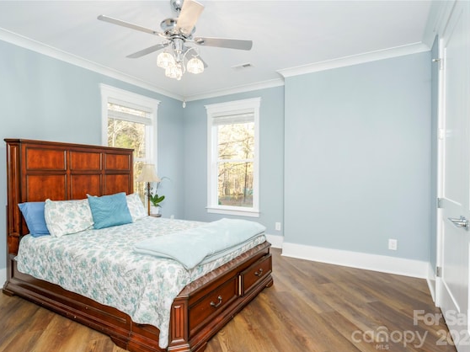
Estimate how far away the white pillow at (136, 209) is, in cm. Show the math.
Opposite edges: (131, 193), (140, 219)
Physical size ≈ 34.9 cm
Size in pixels = √((140 - 131)² + (219 - 193)²) = 28 px
Focal length ≈ 270 px
Distance from the camera = focal length × physical size / size in pixels = 270 × 34.9 / 28 = 336.5 cm
